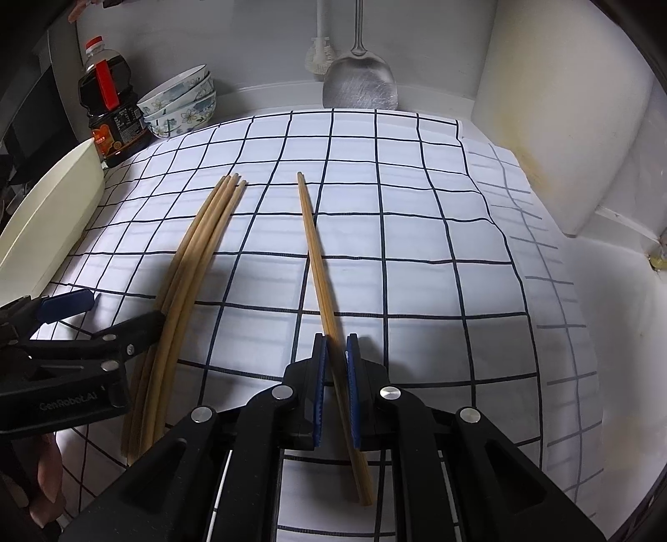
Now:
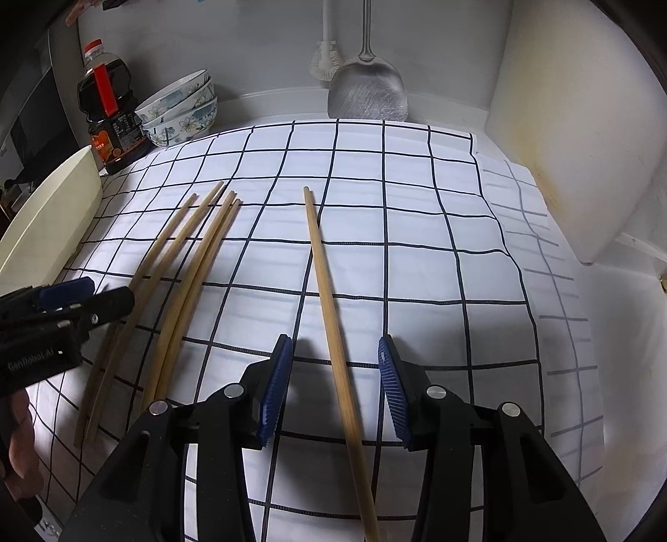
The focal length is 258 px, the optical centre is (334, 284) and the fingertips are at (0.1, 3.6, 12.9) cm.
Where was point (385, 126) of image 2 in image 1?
[377, 115]
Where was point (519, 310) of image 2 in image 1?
[505, 269]
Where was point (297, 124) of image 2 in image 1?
[295, 113]
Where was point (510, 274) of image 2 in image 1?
[496, 239]
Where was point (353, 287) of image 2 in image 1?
[353, 250]
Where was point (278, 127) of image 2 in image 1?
[277, 117]
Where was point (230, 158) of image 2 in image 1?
[232, 145]
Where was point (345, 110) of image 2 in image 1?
[339, 101]
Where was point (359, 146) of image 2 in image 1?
[354, 132]
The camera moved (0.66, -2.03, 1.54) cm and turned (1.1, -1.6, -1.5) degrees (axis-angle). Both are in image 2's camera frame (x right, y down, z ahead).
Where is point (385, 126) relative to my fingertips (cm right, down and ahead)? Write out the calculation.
Match in image 1: (377, 115)
Lens distortion: too large to triangulate
Depth by eye ≈ 22.2 cm
Right of the camera ≈ 5.1 cm
Down from the camera ≈ -16.0 cm
From the fingertips = (right, down, depth) − fingertips = (5.1, -16.0, 22.2) − (0.1, 3.6, 12.9) = (5.0, -19.6, 9.3) cm
If I closed now, would that point be between the fingertips? no
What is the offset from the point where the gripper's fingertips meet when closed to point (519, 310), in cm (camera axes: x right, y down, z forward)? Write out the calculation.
Match in image 1: (505, 269)
Lens distortion: too large to triangulate
Depth by eye ≈ 12.9 cm
Right of the camera ≈ 11.4 cm
Down from the camera ≈ 1.6 cm
From the fingertips = (right, down, depth) − fingertips = (11.4, 1.6, 12.9) − (0.1, 3.6, 12.9) = (11.3, -2.0, 0.0) cm
If I closed now, would that point be between the fingertips? no
